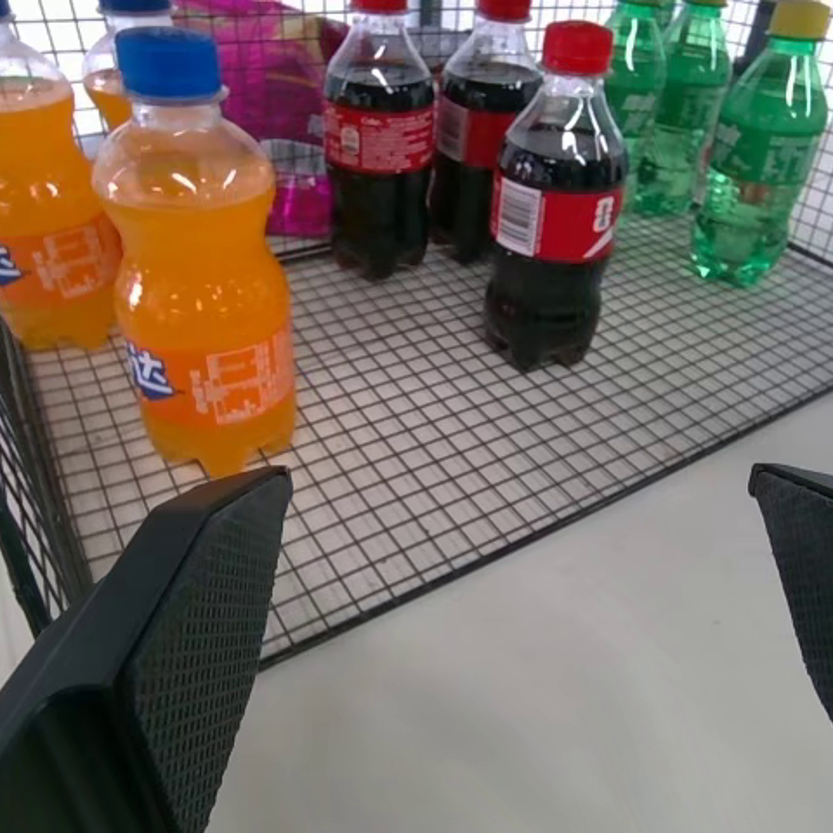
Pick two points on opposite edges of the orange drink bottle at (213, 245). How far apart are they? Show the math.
True span ≈ 4.8 cm
Edges: (122, 262), (263, 236)
Span in the image = √((263 - 122)² + (262 - 236)²) = 143 px
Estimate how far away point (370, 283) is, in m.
0.41
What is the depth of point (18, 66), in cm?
26.1
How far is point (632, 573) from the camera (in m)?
0.25
